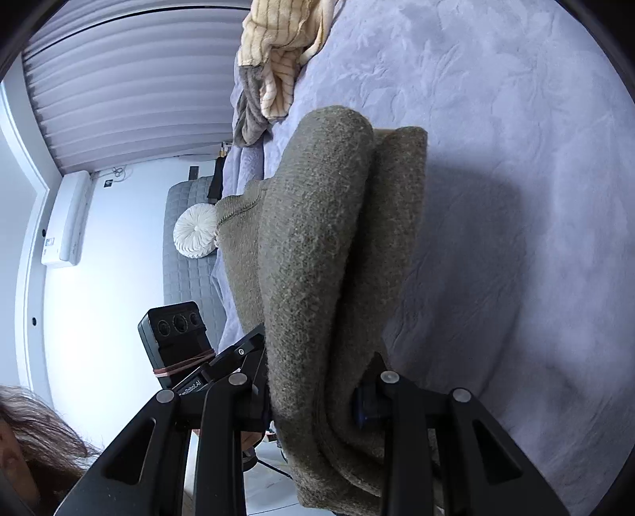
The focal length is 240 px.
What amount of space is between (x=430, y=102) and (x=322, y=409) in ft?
0.662

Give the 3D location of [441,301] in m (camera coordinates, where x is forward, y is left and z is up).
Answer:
(0.157, -0.093, -0.022)

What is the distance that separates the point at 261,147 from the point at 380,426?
0.718 m

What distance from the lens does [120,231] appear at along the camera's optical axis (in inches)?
61.57

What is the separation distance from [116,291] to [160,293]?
0.407m

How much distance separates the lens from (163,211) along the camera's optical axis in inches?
68.98

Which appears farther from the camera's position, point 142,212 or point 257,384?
point 142,212

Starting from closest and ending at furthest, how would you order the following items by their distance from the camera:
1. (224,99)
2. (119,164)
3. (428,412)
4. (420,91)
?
(428,412), (420,91), (224,99), (119,164)

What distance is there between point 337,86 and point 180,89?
1.713 meters

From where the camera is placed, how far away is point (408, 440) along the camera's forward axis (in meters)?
0.051

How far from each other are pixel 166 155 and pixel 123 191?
0.535 m

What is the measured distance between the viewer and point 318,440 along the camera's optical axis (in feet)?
0.243

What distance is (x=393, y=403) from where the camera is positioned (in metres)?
0.069

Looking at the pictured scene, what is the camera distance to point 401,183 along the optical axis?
0.067 meters

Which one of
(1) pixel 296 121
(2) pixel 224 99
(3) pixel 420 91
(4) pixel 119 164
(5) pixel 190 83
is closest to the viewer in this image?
(3) pixel 420 91

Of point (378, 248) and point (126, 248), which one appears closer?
point (378, 248)

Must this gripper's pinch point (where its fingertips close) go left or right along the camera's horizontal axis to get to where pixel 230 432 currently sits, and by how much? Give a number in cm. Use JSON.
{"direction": "left", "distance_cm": 2.4}

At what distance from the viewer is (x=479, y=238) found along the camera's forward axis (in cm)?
12.3

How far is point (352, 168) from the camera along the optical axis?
64 mm

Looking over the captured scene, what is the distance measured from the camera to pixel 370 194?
2.85 inches

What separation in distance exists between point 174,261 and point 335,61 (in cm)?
158.5

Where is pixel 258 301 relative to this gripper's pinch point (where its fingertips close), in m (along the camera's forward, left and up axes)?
(0.057, 0.042, 0.013)

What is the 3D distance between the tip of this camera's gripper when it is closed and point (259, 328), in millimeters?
70

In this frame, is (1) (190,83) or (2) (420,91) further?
(1) (190,83)

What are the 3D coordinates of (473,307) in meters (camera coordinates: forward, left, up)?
(0.130, -0.104, -0.023)

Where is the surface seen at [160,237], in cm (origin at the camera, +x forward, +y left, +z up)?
(168.9, 121.9, 27.1)

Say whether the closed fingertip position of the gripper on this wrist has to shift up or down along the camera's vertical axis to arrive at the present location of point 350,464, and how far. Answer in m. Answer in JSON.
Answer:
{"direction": "down", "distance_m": 0.038}
